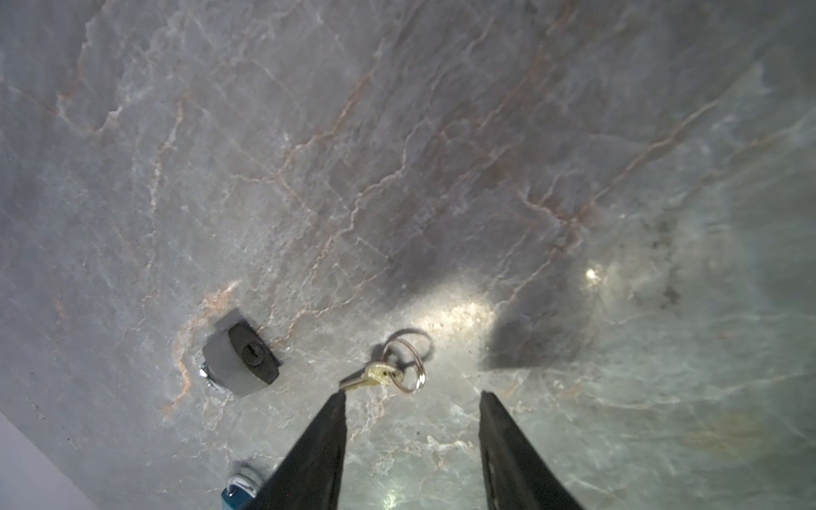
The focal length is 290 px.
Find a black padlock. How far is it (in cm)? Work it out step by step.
Pixel: (239, 367)
Edge pixels: (215, 334), (256, 390)
Apparent size = √((256 − 215)² + (390 − 334)²) = 69 px
Real size ≈ 3.3 cm
Depth = focal length × real size / apparent size = 290 × 3.3 / 69 = 13.9 cm
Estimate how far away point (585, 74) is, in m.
0.067
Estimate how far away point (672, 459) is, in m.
0.097
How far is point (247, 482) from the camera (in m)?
0.208
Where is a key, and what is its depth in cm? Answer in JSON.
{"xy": [378, 370], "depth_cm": 12.1}
